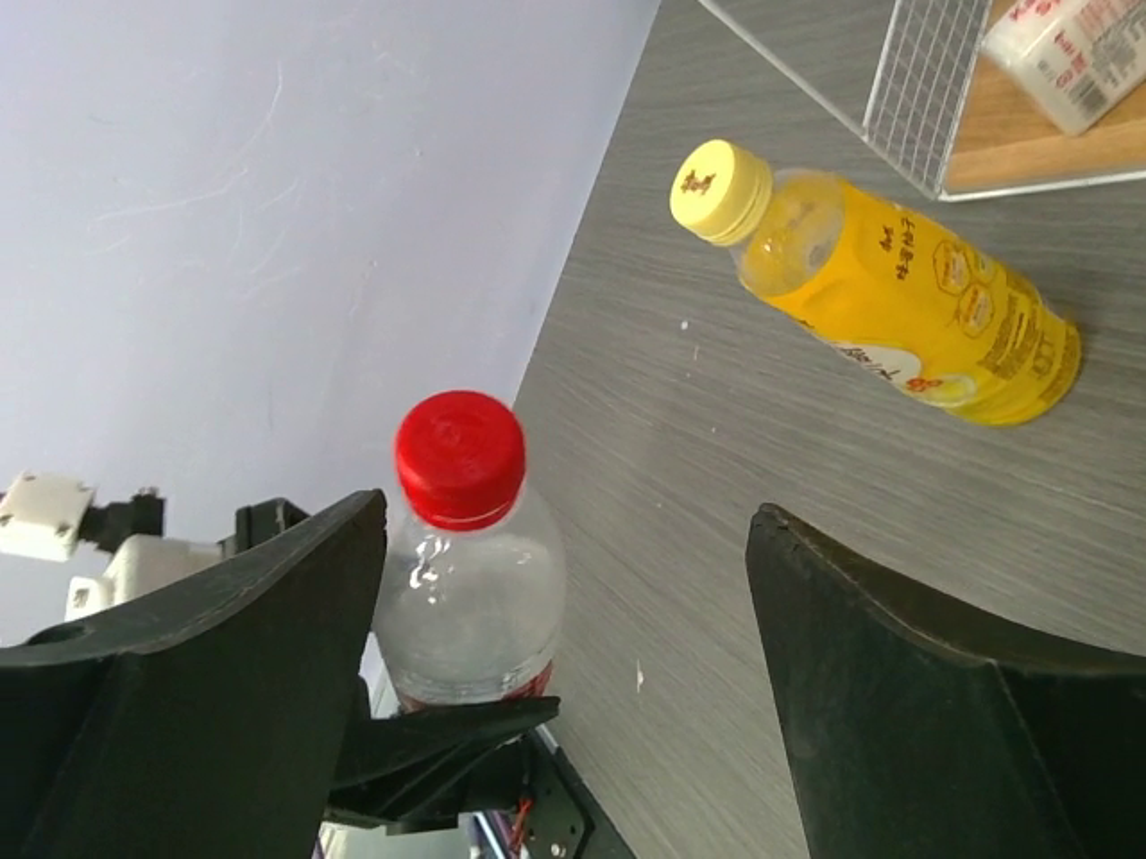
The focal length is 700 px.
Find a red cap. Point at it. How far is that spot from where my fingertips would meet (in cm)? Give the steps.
Where the fingertips would meet: at (562, 513), depth: about 14.9 cm
Red cap: at (459, 446), depth: about 16.7 cm
Forward = object depth - fingertip depth = 16.7 - 14.9 = 1.8 cm
Right of the fingertips: about -2.5 cm
Down from the fingertips: about -1.4 cm
Total distance = sqrt(forward^2 + right^2 + down^2) = sqrt(1.8^2 + (-2.5)^2 + (-1.4)^2) = 3.4 cm
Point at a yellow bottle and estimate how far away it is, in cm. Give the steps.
Position in the image: (908, 303)
Opposite edges: (832, 347), (915, 213)
Size in the image = sqrt((915 - 832)^2 + (347 - 213)^2) = 158 px
True size: about 5.6 cm
Distance from the camera = focal length * true size / size in the image = 700 * 5.6 / 158 = 24.8 cm
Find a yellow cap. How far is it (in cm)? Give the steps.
Position in the image: (722, 188)
Opposite edges: (700, 234), (742, 149)
Size in the image = sqrt((742 - 700)^2 + (234 - 149)^2) = 95 px
True size: about 2.8 cm
Distance from the camera = focal length * true size / size in the image = 700 * 2.8 / 95 = 20.6 cm
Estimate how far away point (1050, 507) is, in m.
0.32
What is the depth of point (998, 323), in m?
0.28
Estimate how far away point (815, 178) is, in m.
0.24
